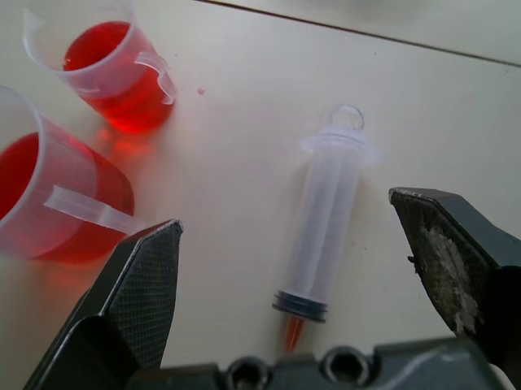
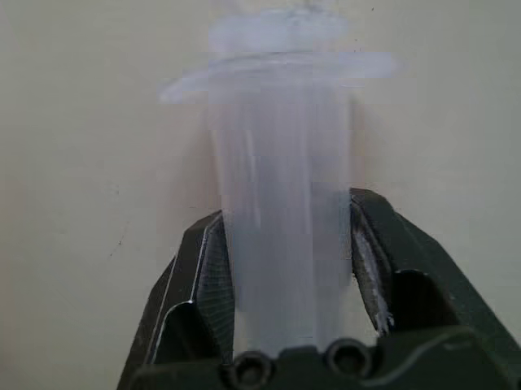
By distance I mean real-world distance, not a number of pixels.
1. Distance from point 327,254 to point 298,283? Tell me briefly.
Roughly 1.0 centimetres.
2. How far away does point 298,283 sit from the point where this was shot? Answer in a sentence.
I'd estimate 8.0 centimetres.
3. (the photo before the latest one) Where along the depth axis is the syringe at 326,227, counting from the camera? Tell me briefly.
Roughly 21.1 centimetres from the viewpoint.
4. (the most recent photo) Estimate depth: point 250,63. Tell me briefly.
About 7.1 centimetres.
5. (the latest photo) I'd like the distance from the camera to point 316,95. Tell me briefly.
Maybe 7.3 centimetres.
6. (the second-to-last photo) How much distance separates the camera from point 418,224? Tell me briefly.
Around 8.4 centimetres.
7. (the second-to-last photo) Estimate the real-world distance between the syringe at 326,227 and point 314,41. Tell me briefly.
About 15.4 centimetres.
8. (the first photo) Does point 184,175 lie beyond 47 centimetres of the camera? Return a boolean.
false
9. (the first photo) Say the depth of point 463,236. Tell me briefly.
Roughly 6.5 centimetres.
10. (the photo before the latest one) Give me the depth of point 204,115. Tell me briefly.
24.6 centimetres from the camera.
